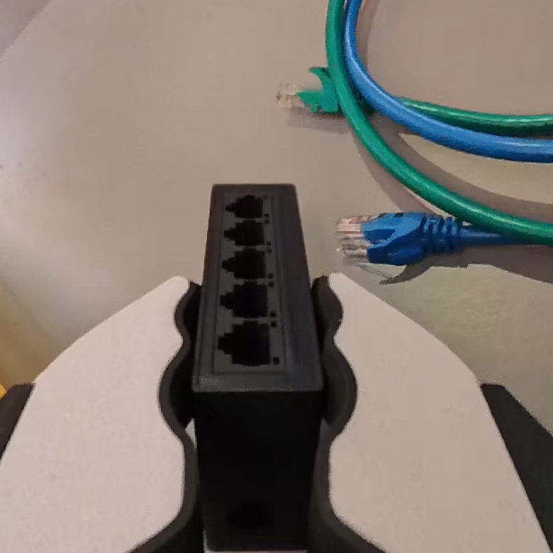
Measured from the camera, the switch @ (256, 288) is 12.4 cm away.
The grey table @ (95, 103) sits 29.7 cm from the camera.
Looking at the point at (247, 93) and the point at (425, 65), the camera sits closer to the point at (425, 65).
